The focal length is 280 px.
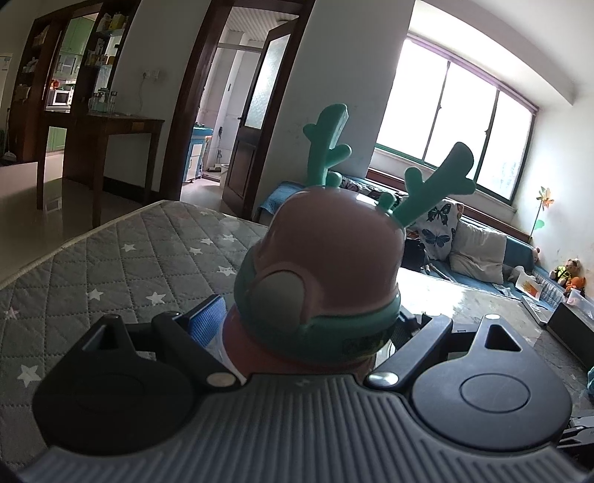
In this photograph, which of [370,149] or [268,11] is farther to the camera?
[268,11]

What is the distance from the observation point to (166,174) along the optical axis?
6.677 ft

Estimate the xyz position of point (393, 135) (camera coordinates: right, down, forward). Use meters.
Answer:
(0.878, -0.952, 2.456)

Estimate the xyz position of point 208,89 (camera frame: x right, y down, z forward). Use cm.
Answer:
(-136.6, -209.8, 346.8)

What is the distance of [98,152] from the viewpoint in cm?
125.8

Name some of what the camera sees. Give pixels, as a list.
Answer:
- pink domed lid (327, 260)
- dark box (572, 330)

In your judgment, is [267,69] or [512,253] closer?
[512,253]

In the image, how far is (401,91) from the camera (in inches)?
91.60

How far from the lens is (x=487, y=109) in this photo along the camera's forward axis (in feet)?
7.375

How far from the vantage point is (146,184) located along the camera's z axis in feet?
6.583

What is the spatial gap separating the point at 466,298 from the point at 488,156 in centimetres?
265.6

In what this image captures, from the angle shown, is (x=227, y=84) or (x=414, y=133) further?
(x=227, y=84)

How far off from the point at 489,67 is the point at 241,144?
8.936 feet

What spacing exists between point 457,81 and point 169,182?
2.950m

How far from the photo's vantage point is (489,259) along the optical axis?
176.2 cm

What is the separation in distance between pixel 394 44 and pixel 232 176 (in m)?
1.939

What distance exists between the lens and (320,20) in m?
1.598

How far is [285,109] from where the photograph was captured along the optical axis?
184.4cm
